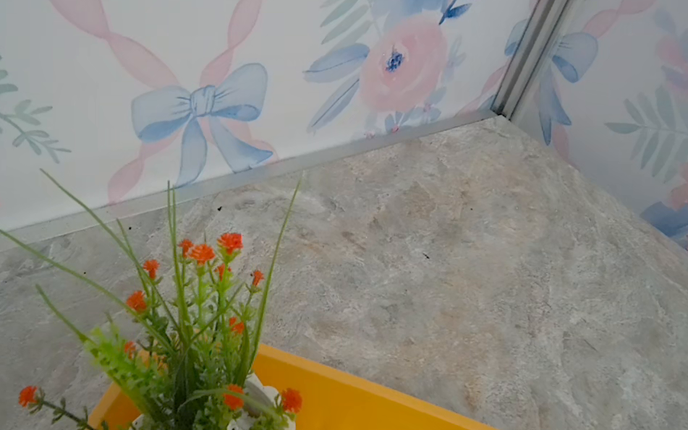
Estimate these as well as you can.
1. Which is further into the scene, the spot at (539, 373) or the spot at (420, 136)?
the spot at (420, 136)
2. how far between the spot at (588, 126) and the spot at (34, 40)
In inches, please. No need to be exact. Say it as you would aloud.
twenty-seven inches
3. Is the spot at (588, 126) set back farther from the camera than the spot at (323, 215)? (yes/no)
yes
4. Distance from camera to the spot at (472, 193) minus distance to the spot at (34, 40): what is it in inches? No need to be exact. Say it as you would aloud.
nine inches
